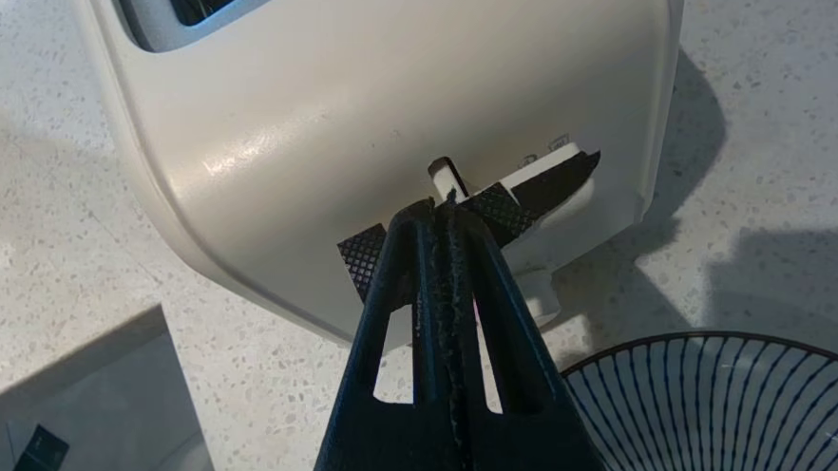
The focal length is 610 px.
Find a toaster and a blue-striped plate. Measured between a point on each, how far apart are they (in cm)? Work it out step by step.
Toaster: at (363, 61), depth ≈ 11.9 cm
Blue-striped plate: at (794, 469), depth ≈ 21.3 cm
Gap across the image ≈ 18.7 cm
Depth gap = 21.3 − 11.9 = 9.4 cm
Total distance = √(gap across the image² + depth gap²) = √(18.7² + 9.4²) = 20.9 cm
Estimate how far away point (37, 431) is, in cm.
131.3
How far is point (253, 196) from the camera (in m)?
0.12
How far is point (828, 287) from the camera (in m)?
0.23
